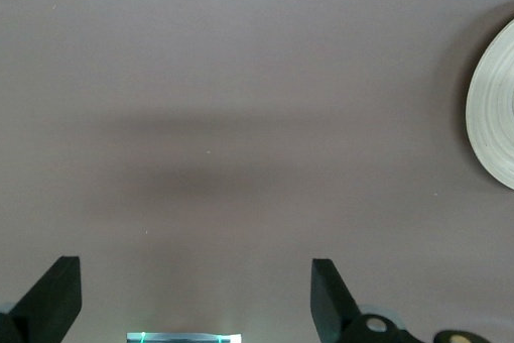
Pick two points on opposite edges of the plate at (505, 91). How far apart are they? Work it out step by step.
Real span ~ 23.4 cm
Opposite edges: (503, 28), (503, 184)
Span in the image = 184 - 28 = 156 px
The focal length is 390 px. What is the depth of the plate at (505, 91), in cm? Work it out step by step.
Distance = focal length * real span / span in the image = 390 * 23.4 / 156 = 58.5 cm
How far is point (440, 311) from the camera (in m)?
0.662
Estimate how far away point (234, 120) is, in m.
0.573
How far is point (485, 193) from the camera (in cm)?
61.4
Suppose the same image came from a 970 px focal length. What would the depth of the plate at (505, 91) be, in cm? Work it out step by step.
Distance = focal length * real span / span in the image = 970 * 23.4 / 156 = 145.5 cm
